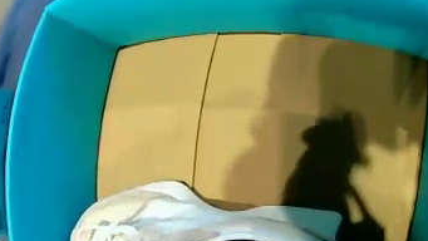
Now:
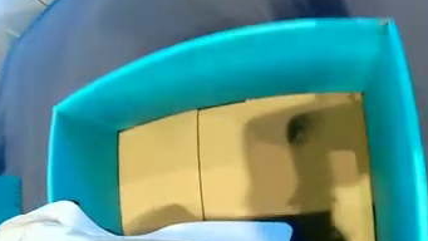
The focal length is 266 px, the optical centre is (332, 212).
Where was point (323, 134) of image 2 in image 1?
[371, 98]
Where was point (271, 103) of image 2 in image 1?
[314, 43]
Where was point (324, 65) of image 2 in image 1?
[401, 9]
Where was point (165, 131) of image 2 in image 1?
[172, 53]
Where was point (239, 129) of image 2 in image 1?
[263, 67]
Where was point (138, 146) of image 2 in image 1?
[136, 67]
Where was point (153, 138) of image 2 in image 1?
[157, 61]
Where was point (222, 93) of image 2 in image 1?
[255, 16]
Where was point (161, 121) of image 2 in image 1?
[171, 41]
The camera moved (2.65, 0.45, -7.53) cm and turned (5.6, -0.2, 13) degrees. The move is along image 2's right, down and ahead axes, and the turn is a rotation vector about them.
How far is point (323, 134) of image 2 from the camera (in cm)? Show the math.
In image 1: (371, 98)
Lens distortion: too large to triangulate
Depth by eye ~ 31.2 cm
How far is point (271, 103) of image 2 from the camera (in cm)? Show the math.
In image 1: (314, 43)
Lens distortion: too large to triangulate
Depth by eye ~ 30.6 cm
